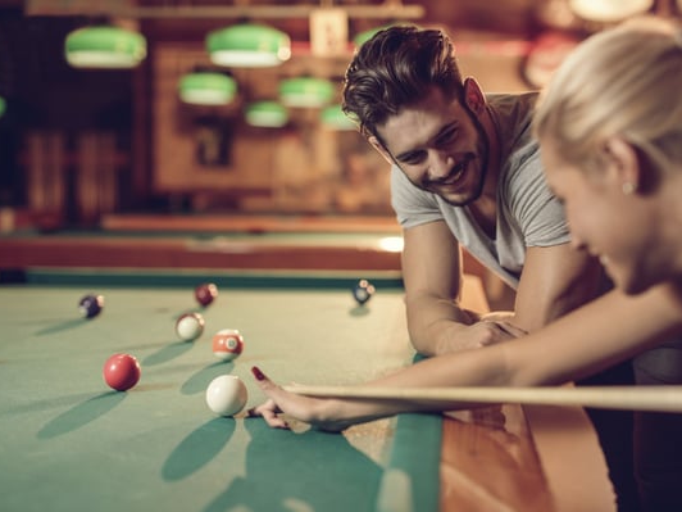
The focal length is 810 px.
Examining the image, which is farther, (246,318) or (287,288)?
(287,288)

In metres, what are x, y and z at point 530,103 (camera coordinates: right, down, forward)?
(0.45, -0.36, 1.93)

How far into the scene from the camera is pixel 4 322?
7.96ft

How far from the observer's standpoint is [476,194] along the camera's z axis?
1.85 metres

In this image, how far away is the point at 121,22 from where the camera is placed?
6.37m

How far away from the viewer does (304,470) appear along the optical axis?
1132 mm

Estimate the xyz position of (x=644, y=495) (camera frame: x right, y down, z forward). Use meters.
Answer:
(0.74, 0.58, 1.96)

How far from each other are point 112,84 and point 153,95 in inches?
40.6

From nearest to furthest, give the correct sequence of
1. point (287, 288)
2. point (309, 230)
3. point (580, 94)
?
point (580, 94) → point (287, 288) → point (309, 230)

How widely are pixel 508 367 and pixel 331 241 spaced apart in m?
3.37

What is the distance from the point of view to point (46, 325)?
2.39 meters

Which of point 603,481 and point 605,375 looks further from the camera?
point 603,481

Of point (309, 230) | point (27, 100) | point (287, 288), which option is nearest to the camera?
point (287, 288)

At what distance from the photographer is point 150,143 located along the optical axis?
10.5m

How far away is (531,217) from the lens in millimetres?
1736

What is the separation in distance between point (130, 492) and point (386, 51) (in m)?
1.20

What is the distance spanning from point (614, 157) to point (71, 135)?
10.7 m

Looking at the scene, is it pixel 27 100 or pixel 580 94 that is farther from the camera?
pixel 27 100

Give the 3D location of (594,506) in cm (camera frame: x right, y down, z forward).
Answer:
(95, 94, 305)

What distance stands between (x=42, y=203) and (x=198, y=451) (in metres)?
10.0

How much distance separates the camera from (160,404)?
151cm

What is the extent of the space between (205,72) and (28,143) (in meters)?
4.93

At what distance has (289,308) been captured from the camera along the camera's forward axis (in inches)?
107
